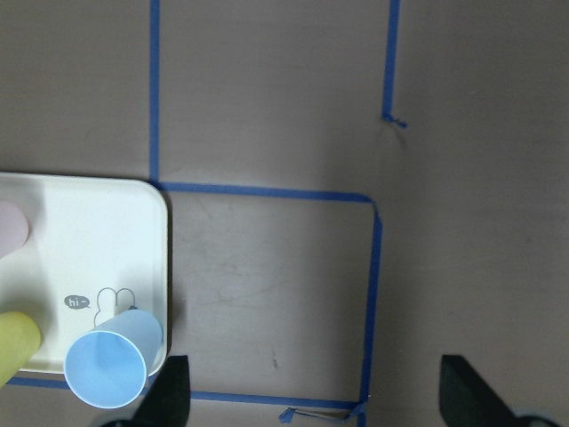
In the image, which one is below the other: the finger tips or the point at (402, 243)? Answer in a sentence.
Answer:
The finger tips appear below the point at (402, 243) in the image.
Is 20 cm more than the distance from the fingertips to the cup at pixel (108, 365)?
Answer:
no
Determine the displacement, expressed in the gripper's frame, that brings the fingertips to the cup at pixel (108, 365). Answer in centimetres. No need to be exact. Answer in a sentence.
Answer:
Measured from the fingertips in the tool frame, the cup at pixel (108, 365) lies 20 cm to the left, 13 cm down and 26 cm forward.
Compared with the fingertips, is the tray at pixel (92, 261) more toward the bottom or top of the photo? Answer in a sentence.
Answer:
The tray at pixel (92, 261) is nearer the top of the photo than the fingertips.
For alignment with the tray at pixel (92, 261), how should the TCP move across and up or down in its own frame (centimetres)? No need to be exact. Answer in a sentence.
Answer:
You'd move 23 cm to the left and 3 cm down.
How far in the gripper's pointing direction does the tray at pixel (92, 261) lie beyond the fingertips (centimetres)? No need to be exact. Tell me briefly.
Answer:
About 29 cm.
